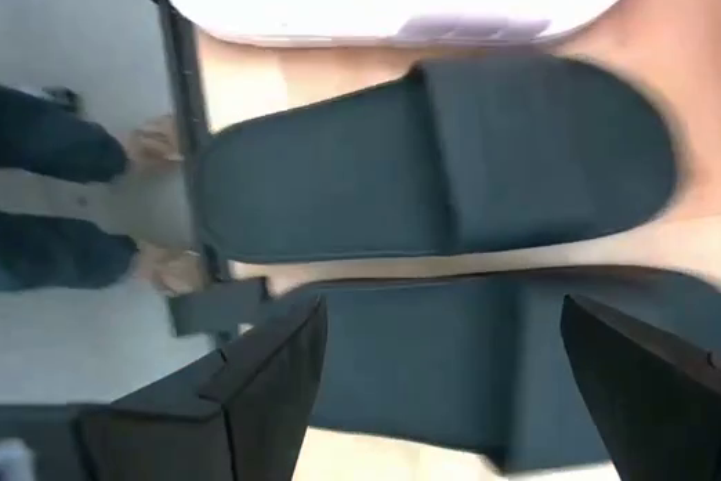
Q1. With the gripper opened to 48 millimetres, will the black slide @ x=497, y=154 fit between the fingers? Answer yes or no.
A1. no

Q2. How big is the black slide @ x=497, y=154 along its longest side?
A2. around 239 millimetres

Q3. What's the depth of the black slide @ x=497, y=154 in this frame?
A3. 205 millimetres, roughly.

